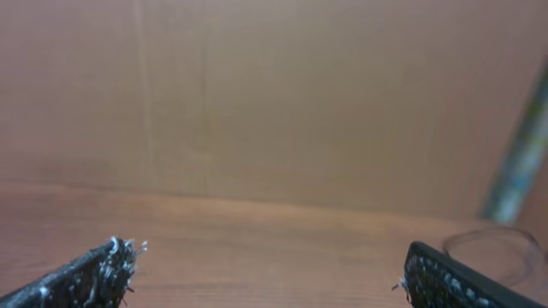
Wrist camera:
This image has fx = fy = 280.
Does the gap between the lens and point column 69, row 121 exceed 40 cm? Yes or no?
yes
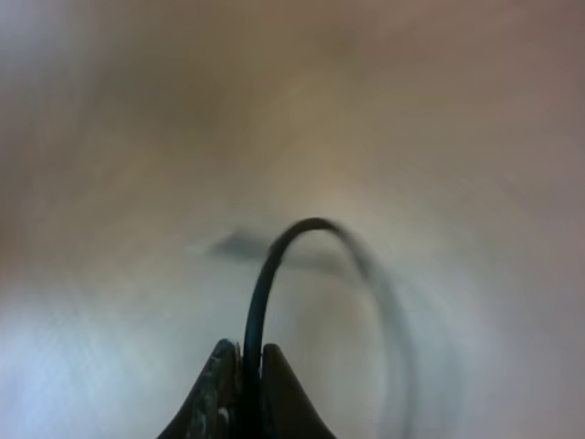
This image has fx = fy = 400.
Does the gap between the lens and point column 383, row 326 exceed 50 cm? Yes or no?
no
